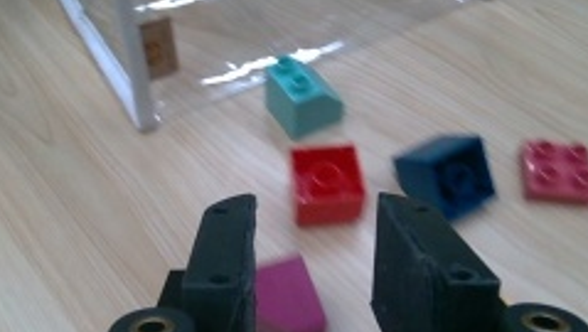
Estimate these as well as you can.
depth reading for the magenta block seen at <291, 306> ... 201 mm.
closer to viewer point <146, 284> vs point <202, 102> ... Point <146, 284>.
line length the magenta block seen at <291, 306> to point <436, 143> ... 111 mm.
